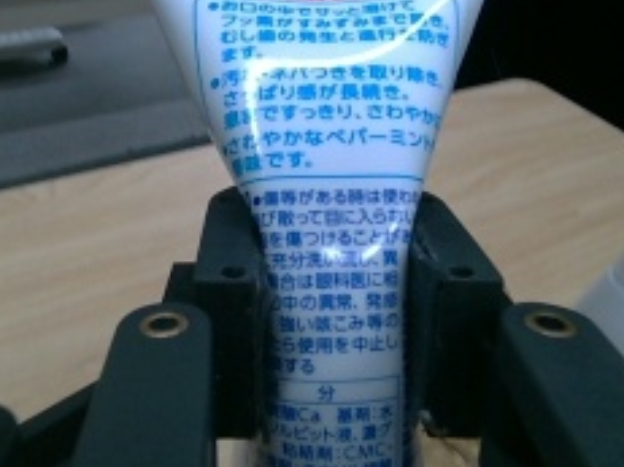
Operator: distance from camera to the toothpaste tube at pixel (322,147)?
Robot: Roughly 3.4 inches.
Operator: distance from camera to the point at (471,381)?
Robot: Roughly 3.2 inches.
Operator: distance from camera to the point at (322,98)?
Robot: Roughly 3.4 inches.
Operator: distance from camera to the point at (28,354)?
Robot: Roughly 12.1 inches.
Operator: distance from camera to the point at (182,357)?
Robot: Roughly 2.5 inches.
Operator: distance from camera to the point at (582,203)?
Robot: Roughly 18.4 inches.
